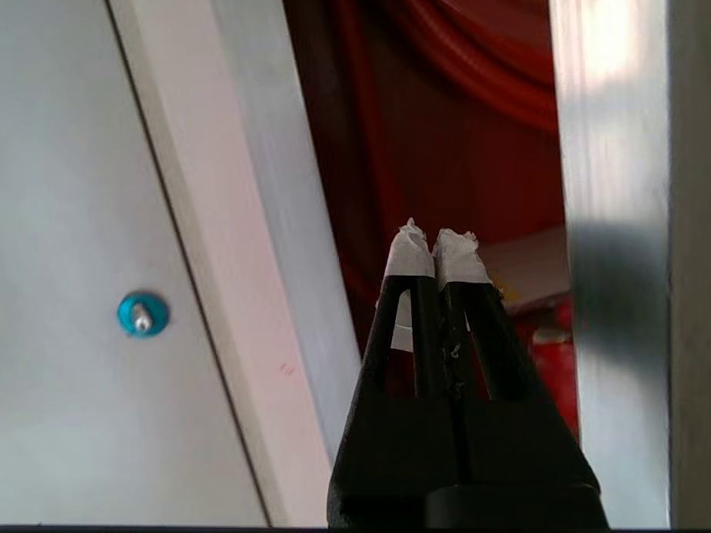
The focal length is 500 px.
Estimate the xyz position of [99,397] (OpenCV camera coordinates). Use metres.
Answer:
(-0.280, 0.144, 0.560)

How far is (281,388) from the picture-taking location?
21.72 inches

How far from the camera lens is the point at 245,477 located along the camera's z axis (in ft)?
1.944

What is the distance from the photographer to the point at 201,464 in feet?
1.919

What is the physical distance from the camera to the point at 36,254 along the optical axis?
0.522 metres

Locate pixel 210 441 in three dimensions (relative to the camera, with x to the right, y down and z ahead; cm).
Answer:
(-16.5, 20.1, 58.0)

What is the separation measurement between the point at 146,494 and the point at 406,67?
0.549 m

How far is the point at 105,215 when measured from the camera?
20.45 inches

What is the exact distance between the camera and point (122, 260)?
1.741 feet

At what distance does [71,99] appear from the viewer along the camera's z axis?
49.3cm

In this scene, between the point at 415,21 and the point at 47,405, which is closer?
the point at 415,21

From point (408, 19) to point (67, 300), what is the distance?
1.441ft

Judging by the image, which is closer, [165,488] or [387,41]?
[387,41]

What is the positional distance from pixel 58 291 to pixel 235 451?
258mm

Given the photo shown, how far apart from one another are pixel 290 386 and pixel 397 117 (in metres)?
0.308

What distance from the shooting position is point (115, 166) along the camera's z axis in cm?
51.0

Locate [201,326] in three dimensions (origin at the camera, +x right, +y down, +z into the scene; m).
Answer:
(-0.167, 0.065, 0.554)

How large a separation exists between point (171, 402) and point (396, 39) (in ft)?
1.467

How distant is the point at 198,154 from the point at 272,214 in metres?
0.235

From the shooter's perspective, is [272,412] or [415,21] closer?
[415,21]

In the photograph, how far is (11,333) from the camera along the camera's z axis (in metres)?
0.537
